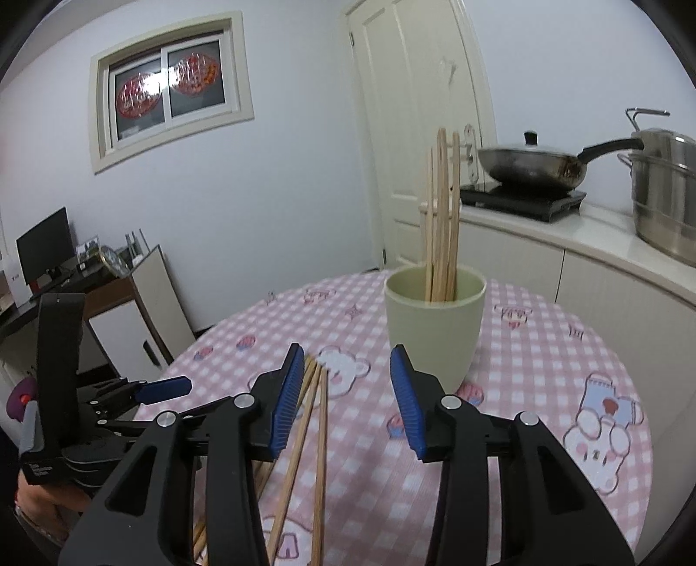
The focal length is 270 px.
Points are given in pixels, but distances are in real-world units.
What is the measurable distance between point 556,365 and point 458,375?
0.126 m

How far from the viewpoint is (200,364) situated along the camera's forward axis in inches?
11.79

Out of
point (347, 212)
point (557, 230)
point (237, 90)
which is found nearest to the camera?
point (557, 230)

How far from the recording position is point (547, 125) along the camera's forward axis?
1.899 feet

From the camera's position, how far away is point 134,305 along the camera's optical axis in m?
0.758

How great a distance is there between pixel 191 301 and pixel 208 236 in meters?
0.412

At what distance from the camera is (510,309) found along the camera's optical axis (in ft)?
1.000

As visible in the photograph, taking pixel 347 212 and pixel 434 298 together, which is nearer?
pixel 434 298

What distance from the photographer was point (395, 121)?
1.235 meters

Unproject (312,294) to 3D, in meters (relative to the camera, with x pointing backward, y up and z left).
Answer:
(-0.433, -0.017, 0.055)

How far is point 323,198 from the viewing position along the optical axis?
1592 mm

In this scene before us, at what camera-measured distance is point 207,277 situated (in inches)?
56.91

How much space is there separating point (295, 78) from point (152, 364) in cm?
166.4

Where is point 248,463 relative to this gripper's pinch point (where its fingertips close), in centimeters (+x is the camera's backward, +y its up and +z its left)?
(7.4, -1.0, 2.6)

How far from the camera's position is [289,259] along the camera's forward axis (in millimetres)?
1644

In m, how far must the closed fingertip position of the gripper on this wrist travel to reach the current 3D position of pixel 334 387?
0.135

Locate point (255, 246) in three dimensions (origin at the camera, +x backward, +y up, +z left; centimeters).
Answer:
(-152.0, 22.3, 53.9)

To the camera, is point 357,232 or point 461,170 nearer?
point 461,170

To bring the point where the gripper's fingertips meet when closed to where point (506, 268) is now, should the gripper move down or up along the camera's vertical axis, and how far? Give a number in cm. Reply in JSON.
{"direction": "up", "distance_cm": 6.7}

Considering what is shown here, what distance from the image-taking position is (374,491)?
0.145 m

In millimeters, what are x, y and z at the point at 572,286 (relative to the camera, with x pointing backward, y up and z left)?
(-343, -5, -388)

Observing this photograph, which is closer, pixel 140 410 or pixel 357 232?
pixel 140 410

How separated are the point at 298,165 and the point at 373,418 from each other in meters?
1.519

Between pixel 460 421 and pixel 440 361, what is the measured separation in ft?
0.389

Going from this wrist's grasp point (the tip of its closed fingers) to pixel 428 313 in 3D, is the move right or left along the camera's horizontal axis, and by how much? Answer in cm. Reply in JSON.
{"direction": "right", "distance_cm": 4.9}

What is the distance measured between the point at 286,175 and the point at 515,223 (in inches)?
52.11

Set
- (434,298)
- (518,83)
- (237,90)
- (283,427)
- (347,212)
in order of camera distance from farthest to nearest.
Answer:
(347,212), (237,90), (518,83), (434,298), (283,427)
